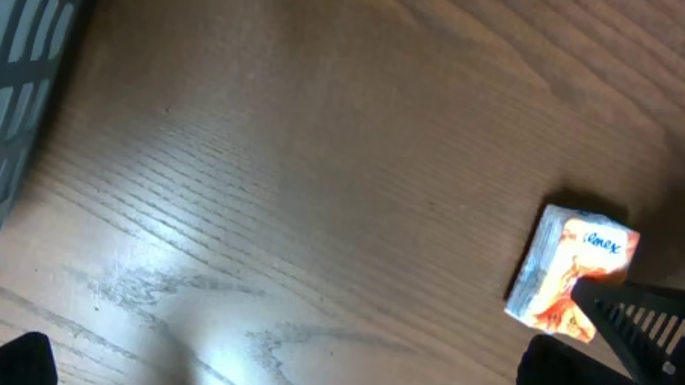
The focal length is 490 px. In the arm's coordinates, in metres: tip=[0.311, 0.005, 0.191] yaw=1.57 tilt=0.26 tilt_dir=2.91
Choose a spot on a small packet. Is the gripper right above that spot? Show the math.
Small packet: at (584, 246)
Spot straight below the gripper: (261, 176)
Gap right in the image ≈ 0.186 m
Gap up in the image ≈ -0.035 m
Image right, in the arm's axes = (cos(yaw), sin(yaw)) = (cos(1.57), sin(1.57)) = (0.001, 1.000)
Image up, in the arm's axes = (-sin(yaw), cos(yaw)) = (-1.000, 0.001)
Move = gap right * image right + gap up * image up = 0.186 * (0.001, 1.000) + (-0.035) * (-1.000, 0.001) = (0.035, 0.186) m
Target = tip + move = (0.311, 0.005) + (0.035, 0.186) = (0.346, 0.191) m
Length of the move = sqrt(0.035^2 + 0.186^2) = 0.189 m
Lined up (within 0.02 m)? 0.189 >= 0.02, so no
